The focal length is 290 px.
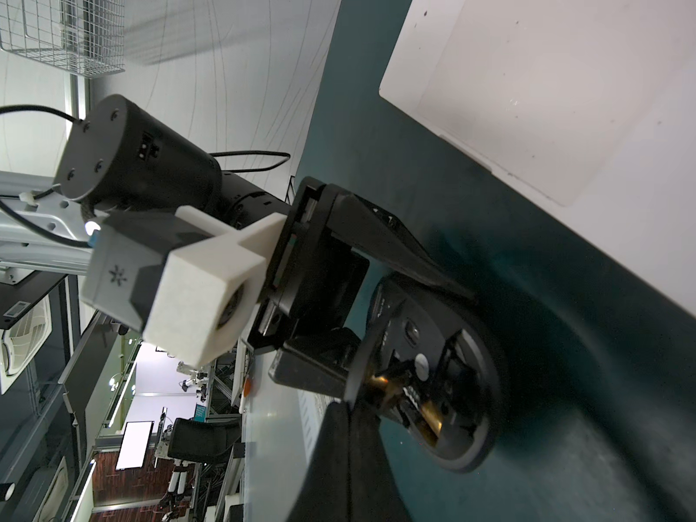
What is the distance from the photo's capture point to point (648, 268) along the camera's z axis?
90mm

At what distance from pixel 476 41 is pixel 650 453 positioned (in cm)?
18.9

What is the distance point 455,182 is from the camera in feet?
0.565

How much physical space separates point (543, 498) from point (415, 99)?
8.77 inches

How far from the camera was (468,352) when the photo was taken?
101 millimetres

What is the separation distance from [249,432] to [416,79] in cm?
62.1

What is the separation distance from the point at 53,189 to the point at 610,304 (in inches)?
15.01

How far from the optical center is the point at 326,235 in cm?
14.9

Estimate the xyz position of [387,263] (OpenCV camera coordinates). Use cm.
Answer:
(1.8, 0.1, 13.6)

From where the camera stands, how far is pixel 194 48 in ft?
1.628

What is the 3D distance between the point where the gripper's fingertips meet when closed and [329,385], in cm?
5.2

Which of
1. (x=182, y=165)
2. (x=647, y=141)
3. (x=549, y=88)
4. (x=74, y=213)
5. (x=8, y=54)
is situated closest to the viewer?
(x=647, y=141)

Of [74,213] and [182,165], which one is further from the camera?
[74,213]

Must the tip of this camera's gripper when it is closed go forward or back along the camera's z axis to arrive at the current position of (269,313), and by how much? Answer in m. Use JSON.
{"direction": "forward", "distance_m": 0.063}

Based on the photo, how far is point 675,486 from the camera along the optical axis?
0.265 ft

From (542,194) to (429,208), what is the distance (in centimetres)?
7.3

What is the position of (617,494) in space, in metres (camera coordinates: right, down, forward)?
(0.080, 0.065, 0.090)

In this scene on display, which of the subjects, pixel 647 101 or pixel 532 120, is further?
pixel 532 120

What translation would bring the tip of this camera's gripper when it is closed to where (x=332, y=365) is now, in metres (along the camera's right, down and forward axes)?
(-0.006, 0.001, 0.054)

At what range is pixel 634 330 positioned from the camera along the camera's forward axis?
93mm

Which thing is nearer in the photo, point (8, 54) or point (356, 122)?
point (356, 122)

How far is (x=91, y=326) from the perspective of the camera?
699 millimetres

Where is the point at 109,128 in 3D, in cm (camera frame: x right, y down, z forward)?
(-12.7, -6.5, 15.1)

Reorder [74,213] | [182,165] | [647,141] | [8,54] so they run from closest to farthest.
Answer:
[647,141] < [182,165] < [74,213] < [8,54]

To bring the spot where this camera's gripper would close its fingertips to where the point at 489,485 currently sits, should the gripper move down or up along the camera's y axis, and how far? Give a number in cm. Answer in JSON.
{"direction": "down", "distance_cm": 3.9}

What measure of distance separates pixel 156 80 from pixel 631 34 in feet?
2.096

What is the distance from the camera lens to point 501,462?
12.3 cm
